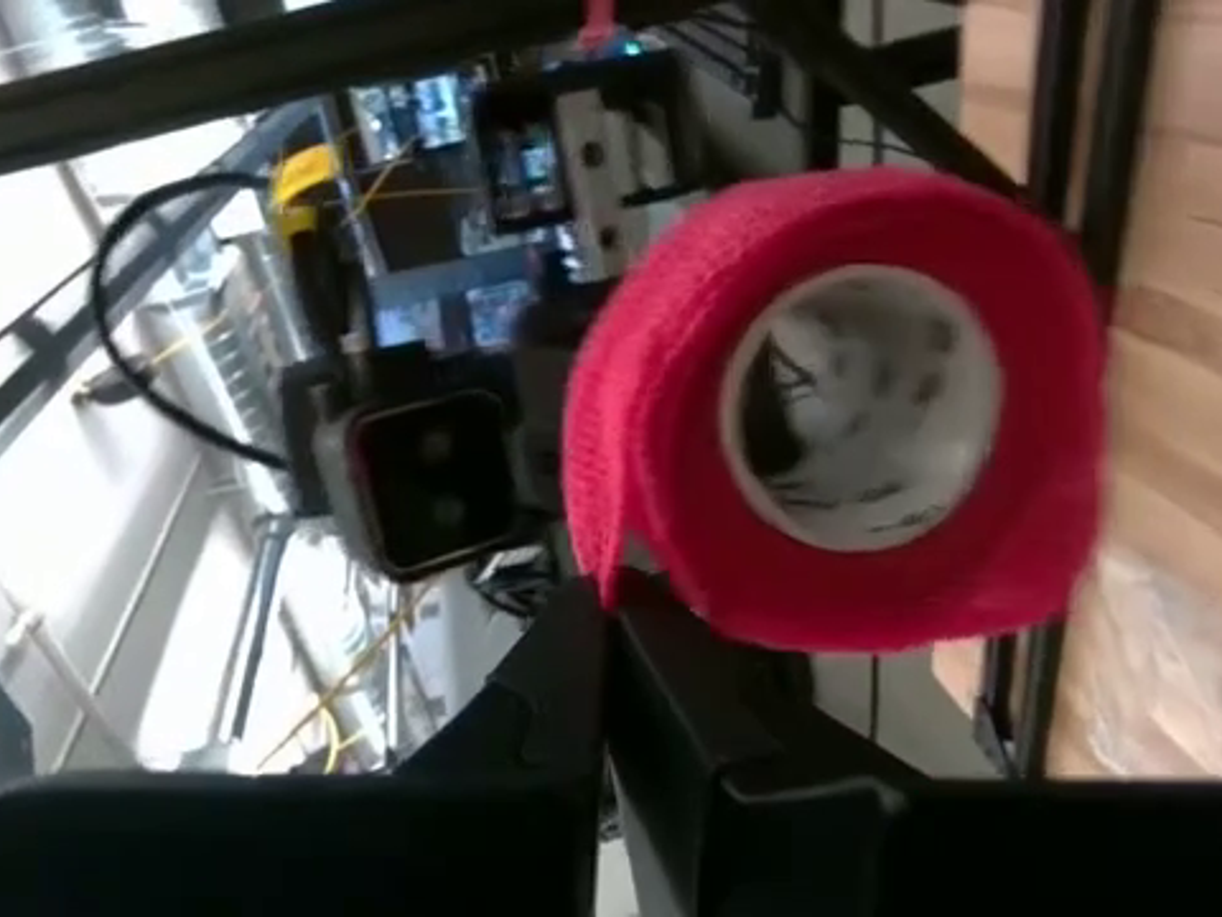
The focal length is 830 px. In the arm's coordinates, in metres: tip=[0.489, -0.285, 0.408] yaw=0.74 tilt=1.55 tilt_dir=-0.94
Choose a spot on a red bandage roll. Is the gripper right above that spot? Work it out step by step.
Red bandage roll: pixel (836, 403)
Spot straight below the gripper: right of the image
Error right in the image ≈ -0.012 m
Error up in the image ≈ -0.042 m
Image right, in the arm's axes = (cos(yaw), sin(yaw)) = (cos(0.74), sin(0.74)) = (0.738, 0.674)
Image up, in the arm's axes = (-sin(yaw), cos(yaw)) = (-0.674, 0.738)
Move = error right · image right + error up · image up = -0.012 · (0.738, 0.674) + (-0.042) · (-0.674, 0.738) = (0.019, -0.039) m
Target = tip + move = (0.489, -0.285) + (0.019, -0.039) = (0.508, -0.324) m
Length of the move = √(0.019² + (-0.039)²) = 0.043 m
Lined up (within 0.02 m)? 0.043 ≥ 0.02, so no
